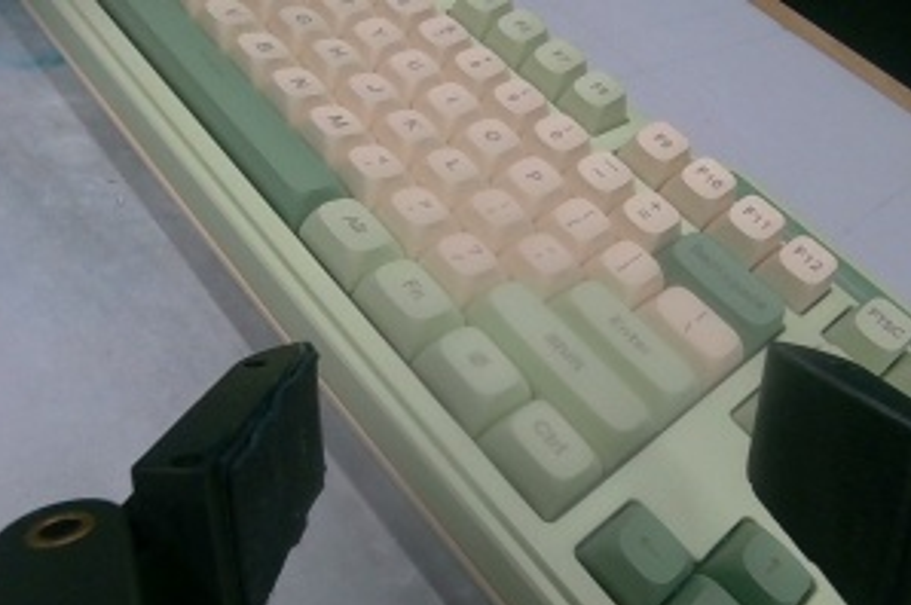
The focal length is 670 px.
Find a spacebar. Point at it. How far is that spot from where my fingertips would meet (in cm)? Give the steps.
Where the fingertips would meet: pixel (537, 405), depth ≈ 11.2 cm
Spacebar: pixel (282, 163), depth ≈ 16.9 cm
Ahead = object depth - fingertip depth = 16.9 - 11.2 = 5.7 cm
Right of the fingertips ≈ -6.0 cm
Down from the fingertips ≈ -5.8 cm
Straight-line distance = √(ahead² + right² + down²) = √(5.7² + (-6.0)² + (-5.8)²) = 10.1 cm
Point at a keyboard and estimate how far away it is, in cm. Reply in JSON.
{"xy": [542, 282], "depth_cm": 16.6}
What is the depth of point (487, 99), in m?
0.206
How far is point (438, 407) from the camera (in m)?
0.145
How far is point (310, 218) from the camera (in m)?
0.162
